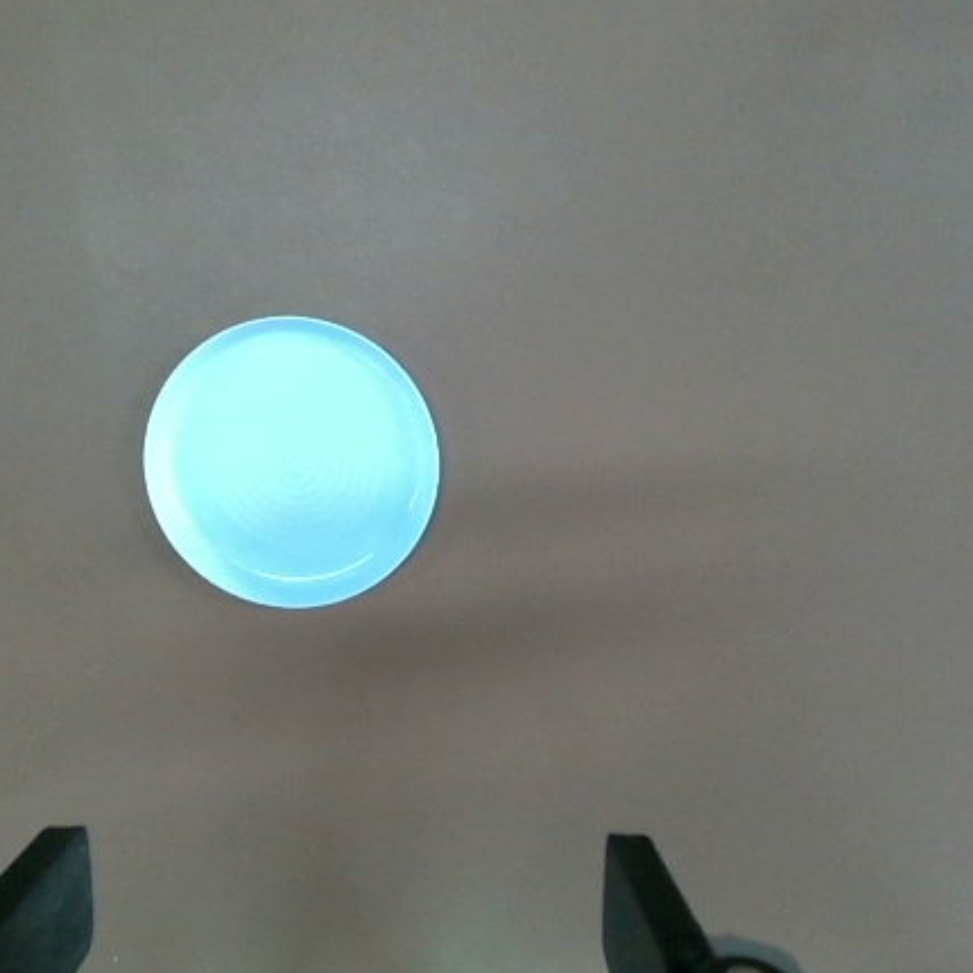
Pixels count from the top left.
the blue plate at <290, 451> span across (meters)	0.183
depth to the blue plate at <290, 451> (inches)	22.0
